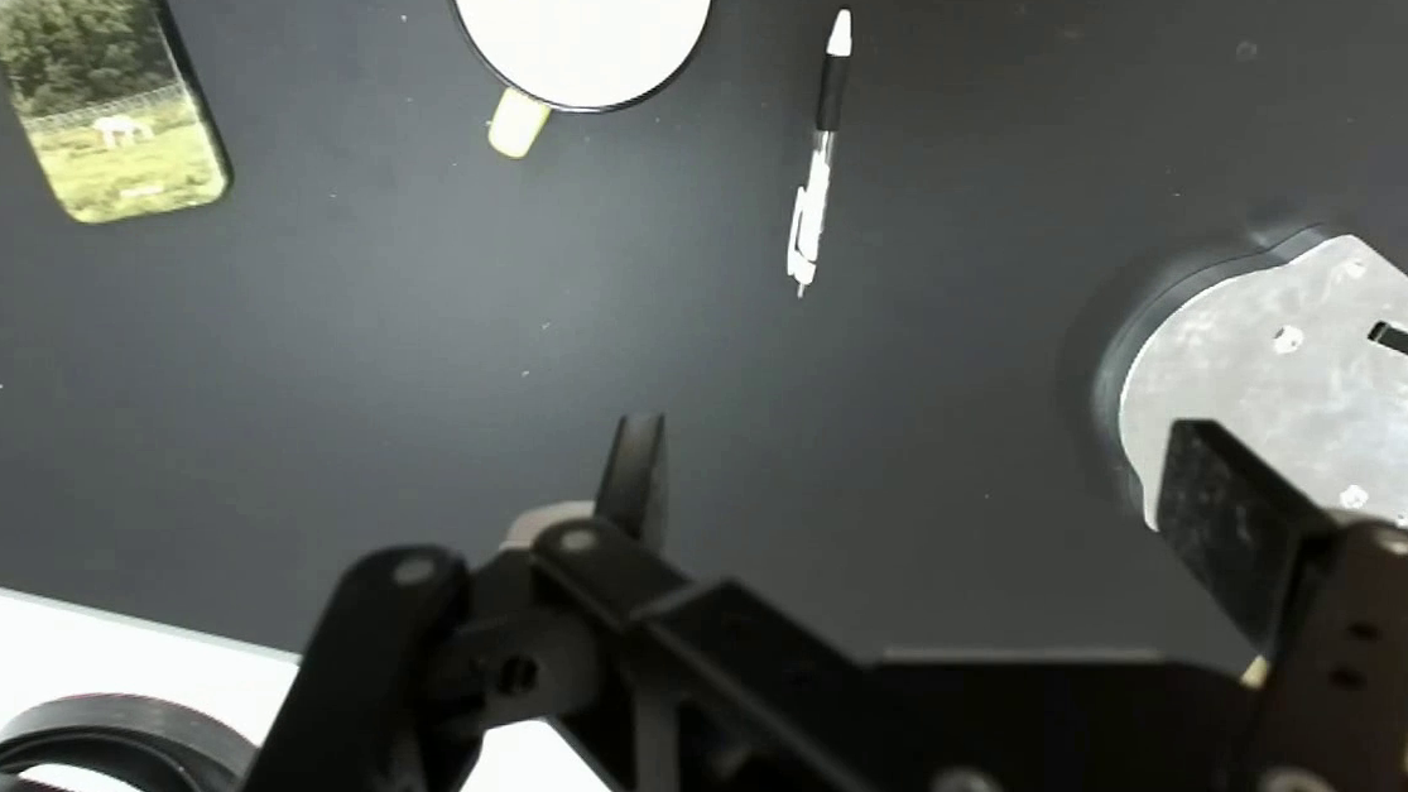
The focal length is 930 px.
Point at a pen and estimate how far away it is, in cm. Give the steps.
Location: (839, 48)
Edge pixels: (798, 281), (842, 9)
Size in the image = √((842 - 798)² + (281 - 9)²) = 276 px
True size ≈ 13.3 cm
Depth = focal length · true size / size in the image = 930 · 13.3 / 276 = 44.8 cm
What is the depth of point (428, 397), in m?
0.49
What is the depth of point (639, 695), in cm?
9.7
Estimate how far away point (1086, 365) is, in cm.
52.0
